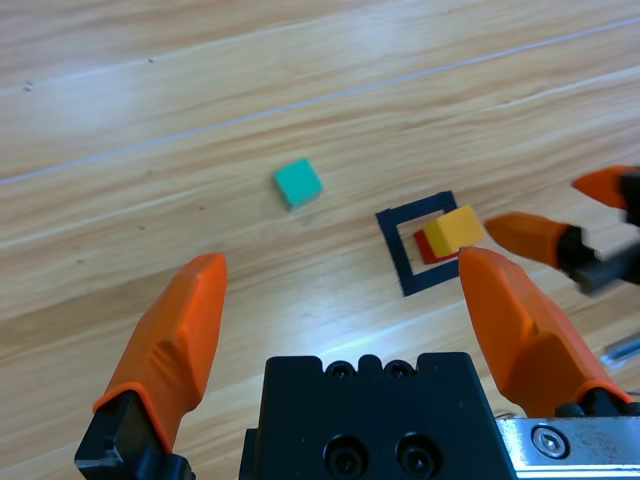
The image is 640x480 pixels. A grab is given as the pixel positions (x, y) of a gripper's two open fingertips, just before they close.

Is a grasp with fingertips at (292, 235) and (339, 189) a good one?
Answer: No

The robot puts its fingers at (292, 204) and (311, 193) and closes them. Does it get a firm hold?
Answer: No

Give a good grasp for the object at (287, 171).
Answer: [[272, 201], [320, 176]]

